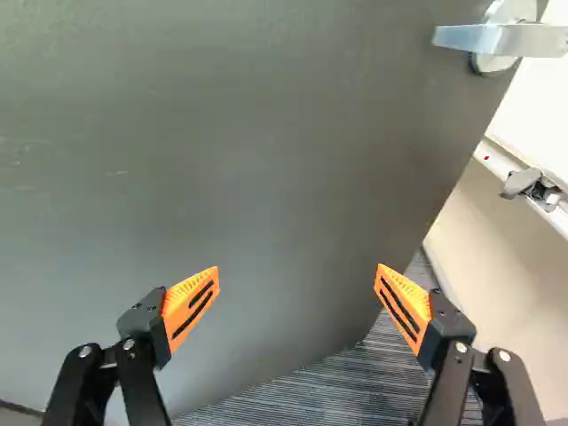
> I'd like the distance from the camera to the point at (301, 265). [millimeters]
Approx. 440 millimeters.
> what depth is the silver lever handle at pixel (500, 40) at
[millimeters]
Approx. 189 millimeters.
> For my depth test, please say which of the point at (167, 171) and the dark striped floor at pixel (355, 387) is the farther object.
The dark striped floor at pixel (355, 387).
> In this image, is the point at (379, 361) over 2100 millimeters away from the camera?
No.
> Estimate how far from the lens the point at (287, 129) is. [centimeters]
Approx. 25.3 centimeters.
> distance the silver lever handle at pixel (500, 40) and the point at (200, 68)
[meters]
Approx. 0.281 meters.
